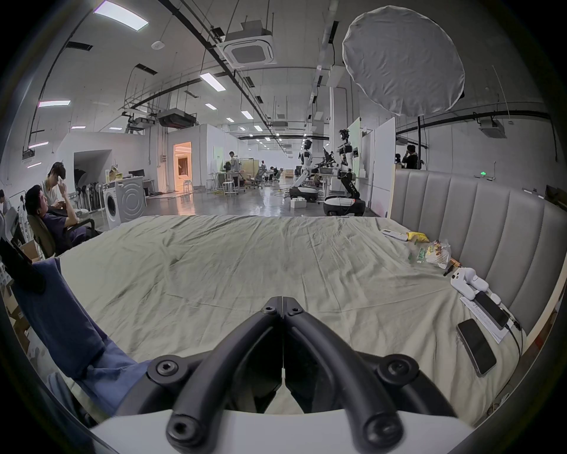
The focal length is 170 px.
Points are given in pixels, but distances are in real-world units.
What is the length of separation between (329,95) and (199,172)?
625.1 centimetres

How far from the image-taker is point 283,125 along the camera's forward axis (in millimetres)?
6727

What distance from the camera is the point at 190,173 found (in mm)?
6557

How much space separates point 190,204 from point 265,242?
4.528 m

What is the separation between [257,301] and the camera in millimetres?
359

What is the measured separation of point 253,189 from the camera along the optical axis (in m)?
6.224

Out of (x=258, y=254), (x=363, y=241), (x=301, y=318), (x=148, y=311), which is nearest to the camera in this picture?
(x=301, y=318)

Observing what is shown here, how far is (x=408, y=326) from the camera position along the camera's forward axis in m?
0.252

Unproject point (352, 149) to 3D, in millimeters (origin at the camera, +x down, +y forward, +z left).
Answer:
(-1206, 2293, -1068)

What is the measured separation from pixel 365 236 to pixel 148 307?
2.796 ft

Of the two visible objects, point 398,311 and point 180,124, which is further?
point 180,124

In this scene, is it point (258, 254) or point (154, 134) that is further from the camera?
point (154, 134)

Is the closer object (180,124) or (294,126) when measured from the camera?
(180,124)

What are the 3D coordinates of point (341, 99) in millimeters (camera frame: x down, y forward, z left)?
(-4611, 4662, -2070)

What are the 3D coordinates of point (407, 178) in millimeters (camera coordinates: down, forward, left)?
(-287, 788, -732)

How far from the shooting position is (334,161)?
2.431m

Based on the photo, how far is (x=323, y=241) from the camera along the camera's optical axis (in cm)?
68.5

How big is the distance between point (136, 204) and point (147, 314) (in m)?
2.739

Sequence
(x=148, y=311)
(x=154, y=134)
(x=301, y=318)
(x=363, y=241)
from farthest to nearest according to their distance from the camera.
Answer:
(x=154, y=134) → (x=363, y=241) → (x=148, y=311) → (x=301, y=318)

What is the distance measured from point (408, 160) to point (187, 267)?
14.622 ft

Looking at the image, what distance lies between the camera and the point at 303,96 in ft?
18.915

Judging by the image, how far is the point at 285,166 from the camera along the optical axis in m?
6.852

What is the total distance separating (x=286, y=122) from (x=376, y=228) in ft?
24.774
